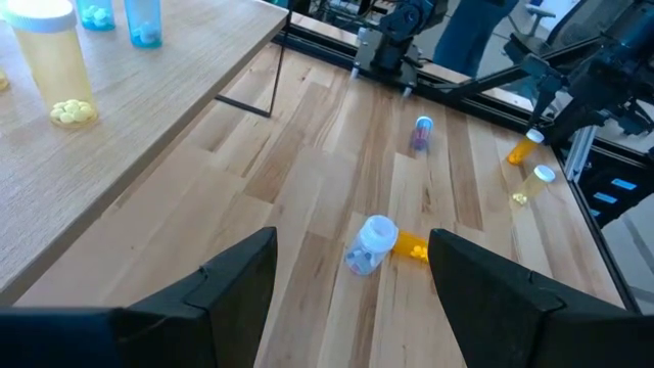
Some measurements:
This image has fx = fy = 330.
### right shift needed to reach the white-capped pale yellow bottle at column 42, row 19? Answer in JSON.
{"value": false}

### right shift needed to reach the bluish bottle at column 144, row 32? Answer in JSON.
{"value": false}

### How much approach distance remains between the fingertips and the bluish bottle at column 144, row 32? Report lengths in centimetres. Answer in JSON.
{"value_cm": 18.0}

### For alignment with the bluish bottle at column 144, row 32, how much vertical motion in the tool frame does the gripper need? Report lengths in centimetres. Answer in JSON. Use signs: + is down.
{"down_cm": -8.1}

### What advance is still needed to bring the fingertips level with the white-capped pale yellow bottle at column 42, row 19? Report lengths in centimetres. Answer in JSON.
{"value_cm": 6.6}

